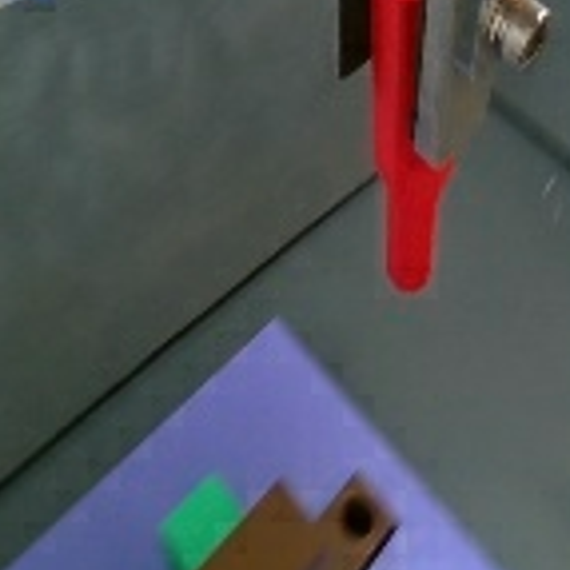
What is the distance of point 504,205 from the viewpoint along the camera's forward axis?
57.5 centimetres

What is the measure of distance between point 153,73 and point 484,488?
329 millimetres

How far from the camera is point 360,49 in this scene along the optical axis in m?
0.14

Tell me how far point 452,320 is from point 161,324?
0.750ft

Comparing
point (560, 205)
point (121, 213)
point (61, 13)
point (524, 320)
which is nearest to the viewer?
point (61, 13)

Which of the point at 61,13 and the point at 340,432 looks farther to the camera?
the point at 61,13

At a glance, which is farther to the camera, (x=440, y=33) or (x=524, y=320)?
(x=524, y=320)

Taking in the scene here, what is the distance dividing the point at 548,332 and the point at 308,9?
0.29 metres

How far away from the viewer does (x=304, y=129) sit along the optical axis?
542 mm

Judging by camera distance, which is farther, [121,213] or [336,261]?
[336,261]

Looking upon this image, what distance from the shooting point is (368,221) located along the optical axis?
1.841 feet

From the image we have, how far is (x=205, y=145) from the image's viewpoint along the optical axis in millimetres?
496

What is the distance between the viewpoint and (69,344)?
44.8 cm

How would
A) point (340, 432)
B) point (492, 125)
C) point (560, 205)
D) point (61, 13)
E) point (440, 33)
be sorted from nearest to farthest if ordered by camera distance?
point (440, 33) < point (340, 432) < point (61, 13) < point (560, 205) < point (492, 125)

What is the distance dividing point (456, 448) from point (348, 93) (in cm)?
25.8

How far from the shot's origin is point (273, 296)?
20.30 inches

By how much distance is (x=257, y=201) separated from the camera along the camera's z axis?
520mm

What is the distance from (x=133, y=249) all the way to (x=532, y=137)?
414mm

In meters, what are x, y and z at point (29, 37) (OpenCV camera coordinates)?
(-0.167, -0.123, 0.424)

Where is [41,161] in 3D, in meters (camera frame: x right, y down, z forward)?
(-0.161, -0.063, 0.433)

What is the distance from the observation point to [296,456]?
383mm

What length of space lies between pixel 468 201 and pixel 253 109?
215mm

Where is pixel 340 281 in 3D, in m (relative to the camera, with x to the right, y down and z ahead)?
(0.047, -0.003, 0.524)
